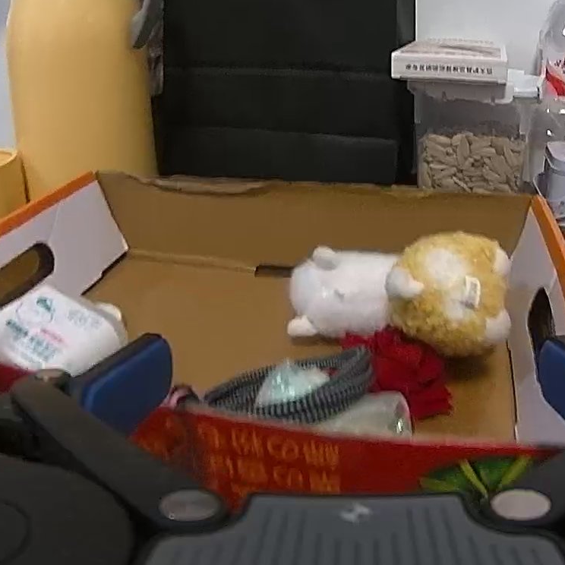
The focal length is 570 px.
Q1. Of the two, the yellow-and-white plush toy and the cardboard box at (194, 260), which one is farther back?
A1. The cardboard box.

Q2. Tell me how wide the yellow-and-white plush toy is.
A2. Approximately 5.3 centimeters.

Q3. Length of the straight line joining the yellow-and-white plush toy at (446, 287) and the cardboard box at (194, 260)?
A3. Approximately 24.0 centimeters.

